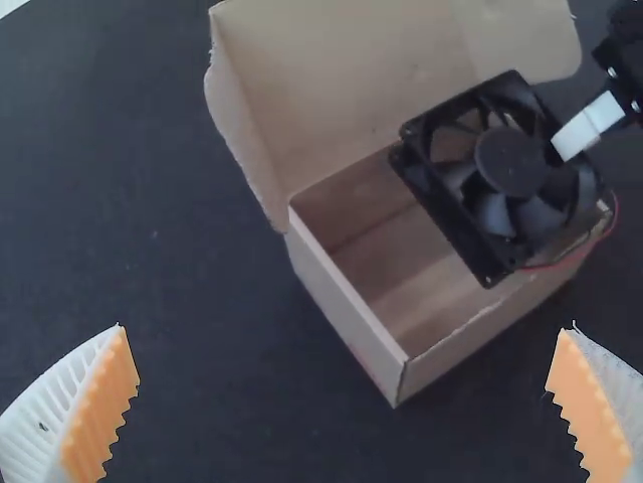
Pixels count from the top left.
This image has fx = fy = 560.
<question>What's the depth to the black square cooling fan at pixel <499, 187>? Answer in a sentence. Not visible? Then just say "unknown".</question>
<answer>The camera is 11 inches from the black square cooling fan at pixel <499, 187>.</answer>
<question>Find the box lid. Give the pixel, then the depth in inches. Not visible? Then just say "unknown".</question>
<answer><332, 91>, 13 inches</answer>
